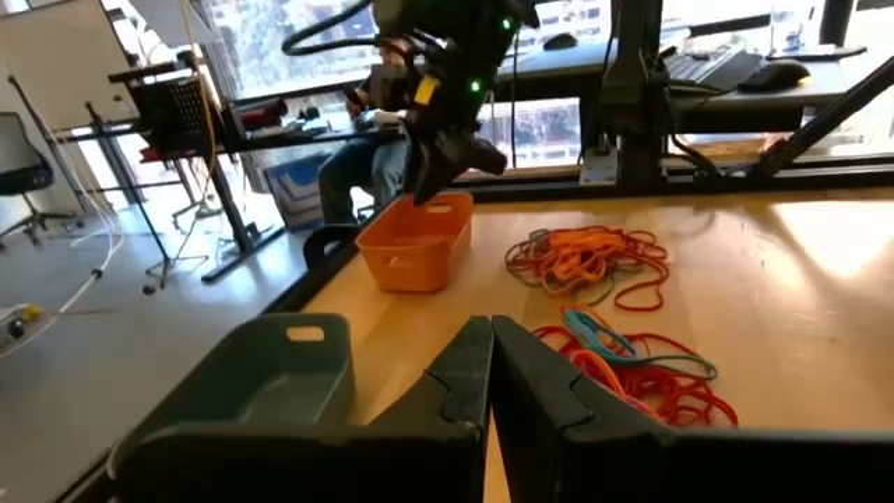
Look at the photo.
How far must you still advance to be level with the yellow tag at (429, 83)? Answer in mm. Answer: 336
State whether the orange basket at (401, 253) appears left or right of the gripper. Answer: left
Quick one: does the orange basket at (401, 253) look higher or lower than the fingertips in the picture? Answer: higher
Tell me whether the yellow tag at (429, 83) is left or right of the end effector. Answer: left
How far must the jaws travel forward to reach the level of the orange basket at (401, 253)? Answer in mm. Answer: 336
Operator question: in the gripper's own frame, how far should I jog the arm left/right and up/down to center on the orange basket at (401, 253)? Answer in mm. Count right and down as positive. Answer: [-61, 100]
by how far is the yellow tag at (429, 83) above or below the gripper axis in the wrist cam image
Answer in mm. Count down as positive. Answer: -63
